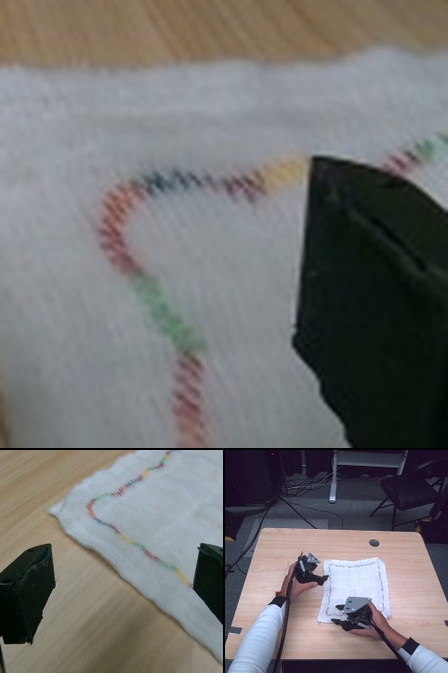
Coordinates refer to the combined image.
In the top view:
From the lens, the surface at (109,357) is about 5.7 in away.
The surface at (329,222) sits 3.8 in from the camera.
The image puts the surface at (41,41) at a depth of 6.8 in.
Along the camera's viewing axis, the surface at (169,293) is 6.0 in out.
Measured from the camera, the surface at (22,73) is 6.6 in away.
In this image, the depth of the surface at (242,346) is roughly 6.0 in.
